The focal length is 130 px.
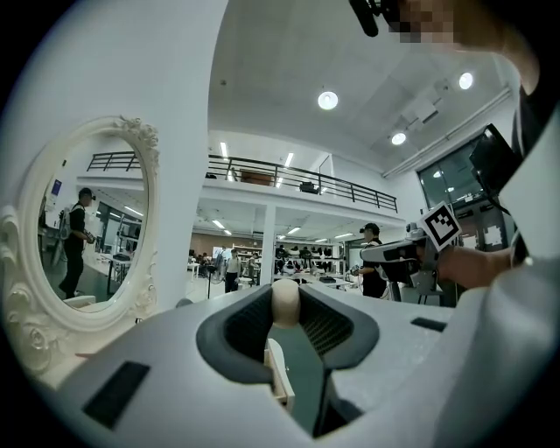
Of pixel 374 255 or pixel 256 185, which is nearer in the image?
pixel 374 255

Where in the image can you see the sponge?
(284, 301)

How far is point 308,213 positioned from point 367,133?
4.258 metres

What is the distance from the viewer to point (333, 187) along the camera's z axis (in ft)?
13.551

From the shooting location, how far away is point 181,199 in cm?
75.6

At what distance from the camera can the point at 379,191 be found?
4.763 m

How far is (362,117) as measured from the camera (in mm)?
3575

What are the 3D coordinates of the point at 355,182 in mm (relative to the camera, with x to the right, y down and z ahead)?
(2759, -1455, 4495)

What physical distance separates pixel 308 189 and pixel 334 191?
903 mm

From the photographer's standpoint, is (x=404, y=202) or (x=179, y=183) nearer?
(x=179, y=183)

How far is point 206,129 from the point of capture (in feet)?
2.930

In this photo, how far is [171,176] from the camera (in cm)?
57.4

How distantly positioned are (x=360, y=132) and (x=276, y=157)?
380.8 centimetres

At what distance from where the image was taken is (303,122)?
388.6cm

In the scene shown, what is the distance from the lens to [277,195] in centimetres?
313.0

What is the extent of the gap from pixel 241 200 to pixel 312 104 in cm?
390.8

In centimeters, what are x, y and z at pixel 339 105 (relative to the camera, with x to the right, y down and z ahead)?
(192.2, -387.1, 335.6)

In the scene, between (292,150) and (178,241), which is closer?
(178,241)
